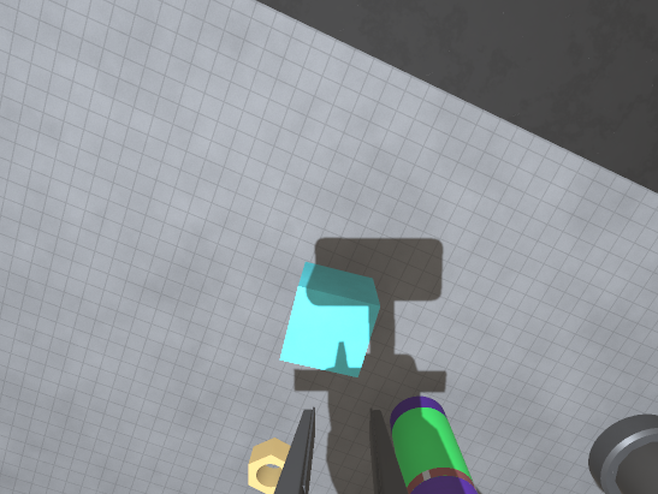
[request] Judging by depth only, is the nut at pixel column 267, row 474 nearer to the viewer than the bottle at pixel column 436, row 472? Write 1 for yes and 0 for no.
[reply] 0
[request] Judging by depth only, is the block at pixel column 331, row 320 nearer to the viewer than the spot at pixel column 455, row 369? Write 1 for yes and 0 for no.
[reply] 1
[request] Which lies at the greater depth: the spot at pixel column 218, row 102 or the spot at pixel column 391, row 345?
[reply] the spot at pixel column 391, row 345
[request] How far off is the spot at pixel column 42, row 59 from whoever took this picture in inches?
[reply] 10.5 inches
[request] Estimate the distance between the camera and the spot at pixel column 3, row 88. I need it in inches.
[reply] 10.7 inches
